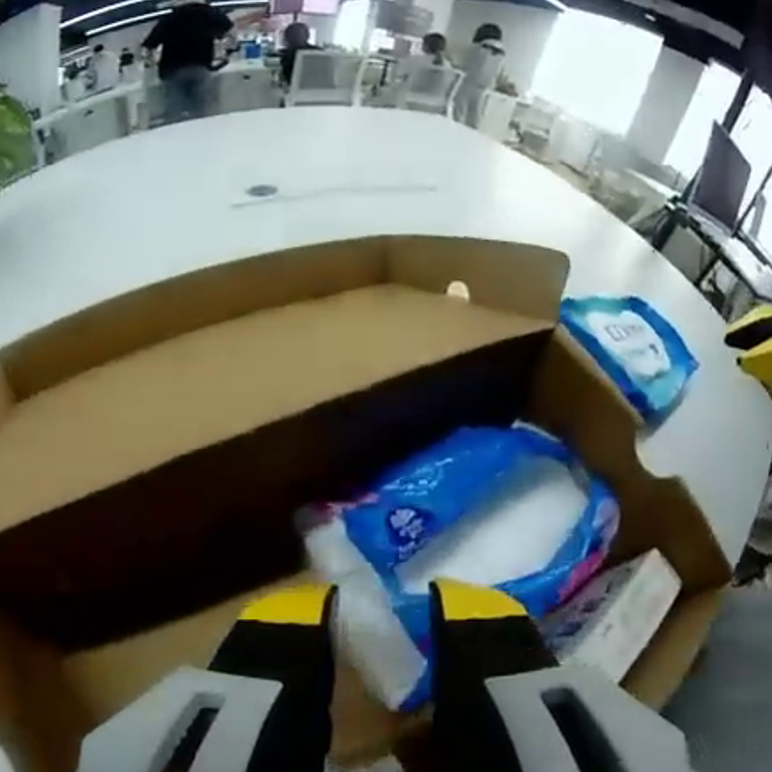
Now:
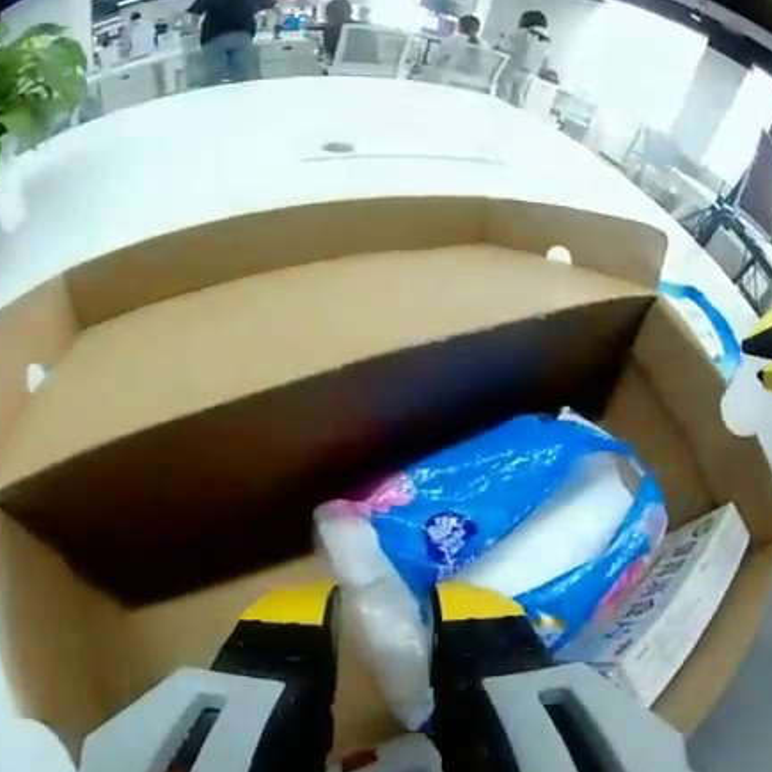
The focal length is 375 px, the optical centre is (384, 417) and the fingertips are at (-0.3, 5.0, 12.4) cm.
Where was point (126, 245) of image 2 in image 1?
[56, 320]
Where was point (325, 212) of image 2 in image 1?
[225, 273]
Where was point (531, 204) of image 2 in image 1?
[432, 239]
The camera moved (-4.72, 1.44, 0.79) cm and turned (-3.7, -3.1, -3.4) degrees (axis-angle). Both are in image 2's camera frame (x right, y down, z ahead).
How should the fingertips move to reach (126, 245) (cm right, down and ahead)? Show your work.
Same point in image 1: (56, 320)
Lens distortion: too large to triangulate
Depth by eye ~ 16.0 cm
Right of the camera ~ -14.7 cm
Down from the camera ~ -9.8 cm
Offset = (right, down, depth) - fingertips = (-14.7, -9.8, 16.0) - (-0.3, 5.0, 12.4) = (-14.4, -14.8, 3.6) cm
Would closing now pinch that exact spot? no
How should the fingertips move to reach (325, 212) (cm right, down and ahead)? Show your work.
Same point in image 1: (225, 273)
Lens distortion: too large to triangulate
Depth by eye ~ 20.7 cm
Right of the camera ~ -3.7 cm
Down from the camera ~ -12.8 cm
Offset = (right, down, depth) - fingertips = (-3.7, -12.8, 20.7) - (-0.3, 5.0, 12.4) = (-3.4, -17.8, 8.3) cm
Would closing now pinch that exact spot? no
